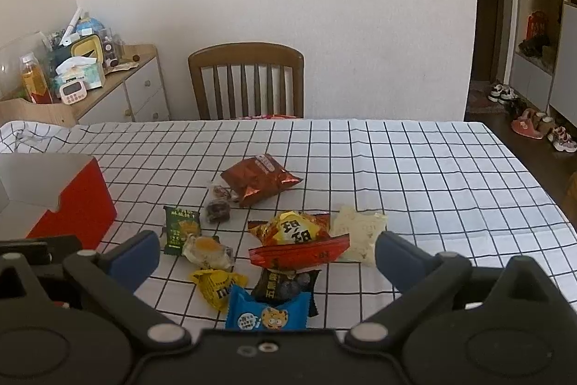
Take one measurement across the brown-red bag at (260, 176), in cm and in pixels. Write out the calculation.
Real size ≈ 6.6 cm
Opposite edges: (251, 157), (270, 196)
Apparent size = √((270 - 251)² + (196 - 157)²) = 43 px
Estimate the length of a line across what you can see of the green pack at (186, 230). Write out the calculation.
Real size ≈ 4.7 cm
Opposite edges: (166, 230), (201, 231)
Apparent size = √((201 - 166)² + (231 - 230)²) = 35 px
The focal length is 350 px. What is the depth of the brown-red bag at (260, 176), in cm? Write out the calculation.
Distance = focal length × real size / apparent size = 350 × 6.6 / 43 = 53.7 cm
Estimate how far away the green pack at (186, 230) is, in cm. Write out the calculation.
Distance = focal length × real size / apparent size = 350 × 4.7 / 35 = 47.0 cm
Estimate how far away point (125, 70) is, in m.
1.113
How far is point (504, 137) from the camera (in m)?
1.987
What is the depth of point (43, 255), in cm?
12.7
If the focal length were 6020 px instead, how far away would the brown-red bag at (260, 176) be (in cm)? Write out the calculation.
Distance = focal length × real size / apparent size = 6020 × 6.6 / 43 = 924.0 cm
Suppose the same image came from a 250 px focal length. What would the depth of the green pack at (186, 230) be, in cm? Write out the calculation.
Distance = focal length × real size / apparent size = 250 × 4.7 / 35 = 33.6 cm
